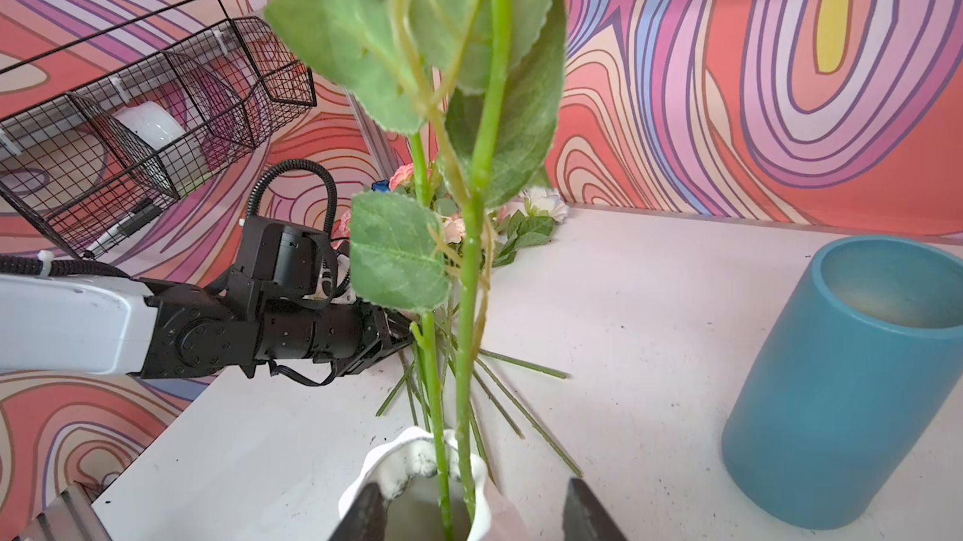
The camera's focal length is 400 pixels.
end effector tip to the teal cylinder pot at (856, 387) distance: 24.5 cm
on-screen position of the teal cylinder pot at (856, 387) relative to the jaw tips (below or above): above
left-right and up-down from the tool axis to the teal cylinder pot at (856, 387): right: 21.1 cm and down: 6.1 cm
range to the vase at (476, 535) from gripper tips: 7.9 cm
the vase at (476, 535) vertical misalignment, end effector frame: down: 7.0 cm
